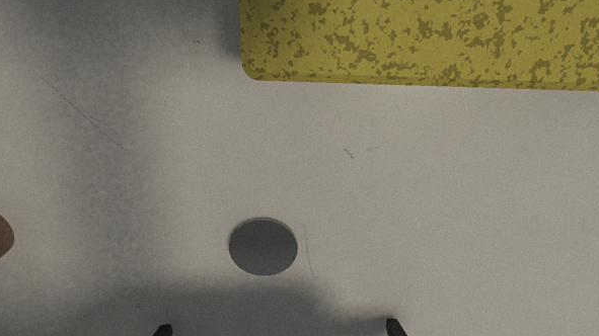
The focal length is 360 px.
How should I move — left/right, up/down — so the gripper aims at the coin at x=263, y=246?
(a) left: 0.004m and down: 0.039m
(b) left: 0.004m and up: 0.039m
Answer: (b) left: 0.004m and up: 0.039m
